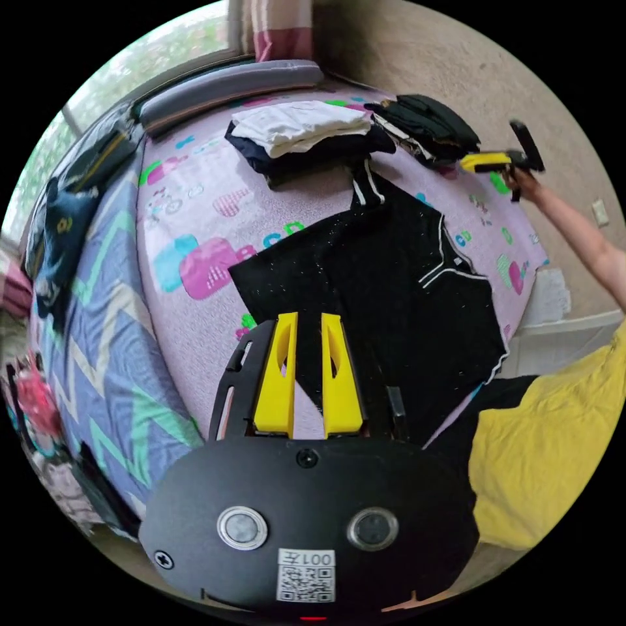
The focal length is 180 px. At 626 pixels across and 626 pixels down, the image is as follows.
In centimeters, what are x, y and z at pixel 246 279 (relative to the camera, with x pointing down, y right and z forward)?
(-8.7, -15.7, 38.7)

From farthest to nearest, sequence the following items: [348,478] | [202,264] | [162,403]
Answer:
[202,264] → [162,403] → [348,478]

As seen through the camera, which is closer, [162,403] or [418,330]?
[162,403]

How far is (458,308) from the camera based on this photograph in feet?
1.404

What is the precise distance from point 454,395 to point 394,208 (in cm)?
56.0

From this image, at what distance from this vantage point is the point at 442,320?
1.379 ft

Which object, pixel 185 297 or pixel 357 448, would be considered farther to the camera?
pixel 185 297

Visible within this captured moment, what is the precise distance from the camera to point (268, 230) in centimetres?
40.7

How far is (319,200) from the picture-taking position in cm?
43.0

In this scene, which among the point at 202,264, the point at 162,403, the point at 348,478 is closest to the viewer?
the point at 348,478

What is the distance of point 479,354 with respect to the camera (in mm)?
424

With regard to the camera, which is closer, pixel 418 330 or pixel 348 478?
pixel 348 478

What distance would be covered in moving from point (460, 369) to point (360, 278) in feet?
1.285

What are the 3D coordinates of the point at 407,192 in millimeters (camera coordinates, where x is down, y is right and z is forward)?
(-407, 295, 467)

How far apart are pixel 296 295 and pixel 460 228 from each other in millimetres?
615

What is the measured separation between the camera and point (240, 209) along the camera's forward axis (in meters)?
0.407

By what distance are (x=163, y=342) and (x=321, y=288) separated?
40.3 centimetres

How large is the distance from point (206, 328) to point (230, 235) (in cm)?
23.2

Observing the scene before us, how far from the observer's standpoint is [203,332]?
362 mm

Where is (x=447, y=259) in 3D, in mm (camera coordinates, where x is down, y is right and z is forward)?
(-174, 384, 443)

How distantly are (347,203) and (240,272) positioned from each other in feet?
1.092

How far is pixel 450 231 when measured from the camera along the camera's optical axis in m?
0.469

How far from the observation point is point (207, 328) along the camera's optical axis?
365mm
